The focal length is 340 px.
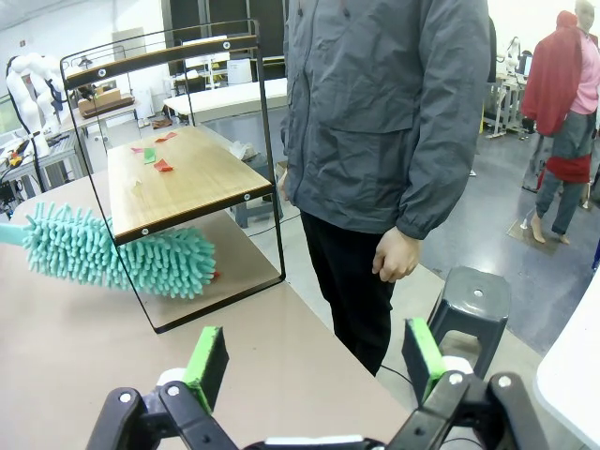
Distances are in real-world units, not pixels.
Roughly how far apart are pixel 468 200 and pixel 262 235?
1.58 m

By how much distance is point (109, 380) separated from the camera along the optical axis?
35.9 cm

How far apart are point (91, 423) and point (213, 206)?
31.0cm

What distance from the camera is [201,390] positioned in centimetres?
10.4

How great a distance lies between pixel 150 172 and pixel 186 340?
0.26m

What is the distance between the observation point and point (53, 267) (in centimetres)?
38.2

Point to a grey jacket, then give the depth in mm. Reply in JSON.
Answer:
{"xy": [384, 141], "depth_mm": 540}

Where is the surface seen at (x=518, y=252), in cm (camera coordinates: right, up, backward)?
(135.8, -11.3, -179.3)

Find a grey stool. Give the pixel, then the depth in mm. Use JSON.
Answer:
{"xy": [473, 300], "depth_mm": 1024}

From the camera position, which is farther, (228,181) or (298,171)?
(298,171)

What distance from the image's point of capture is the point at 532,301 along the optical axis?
1.45 metres

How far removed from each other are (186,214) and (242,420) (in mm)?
241

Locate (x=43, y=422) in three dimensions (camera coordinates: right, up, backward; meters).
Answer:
(-0.326, -0.239, -0.289)

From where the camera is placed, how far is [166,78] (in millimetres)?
5209

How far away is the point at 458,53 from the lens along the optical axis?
38.4 centimetres

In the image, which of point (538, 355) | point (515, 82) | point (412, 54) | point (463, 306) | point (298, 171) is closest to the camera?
point (412, 54)

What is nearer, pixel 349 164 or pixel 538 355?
pixel 349 164

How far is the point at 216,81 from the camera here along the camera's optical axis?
473.1cm

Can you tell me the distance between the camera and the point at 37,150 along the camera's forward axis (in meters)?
1.68
